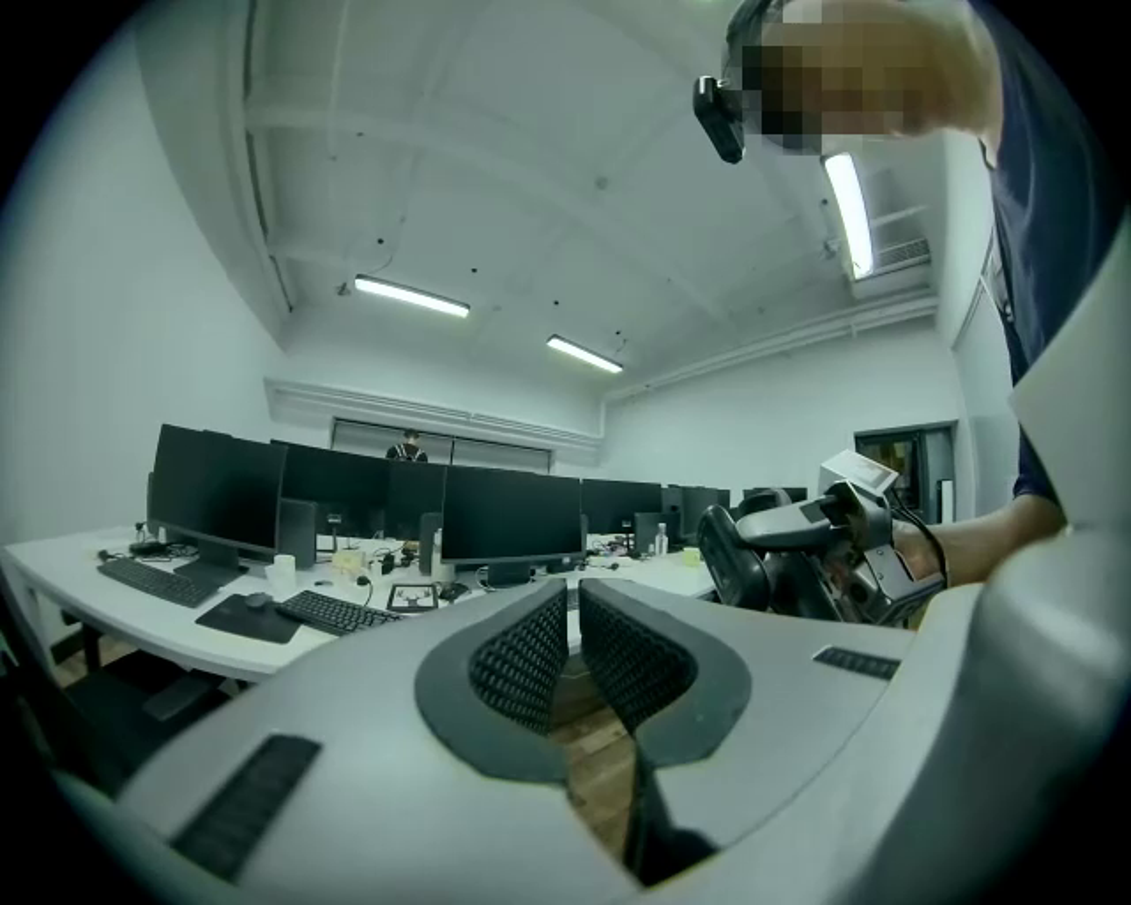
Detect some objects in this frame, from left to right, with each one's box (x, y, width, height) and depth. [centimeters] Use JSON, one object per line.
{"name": "black computer monitor", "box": [272, 440, 120, 97], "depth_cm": 101.4}
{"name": "fluorescent ceiling light", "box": [355, 276, 115, 42], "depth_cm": 197.6}
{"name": "black computer monitor", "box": [385, 461, 62, 80], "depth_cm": 113.6}
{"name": "white bottle", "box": [431, 529, 23, 54], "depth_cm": 87.3}
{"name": "black computer monitor", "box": [442, 467, 143, 97], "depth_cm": 88.6}
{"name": "black computer monitor", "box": [581, 479, 82, 55], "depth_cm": 183.0}
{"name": "black computer monitor", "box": [682, 486, 48, 53], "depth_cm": 174.8}

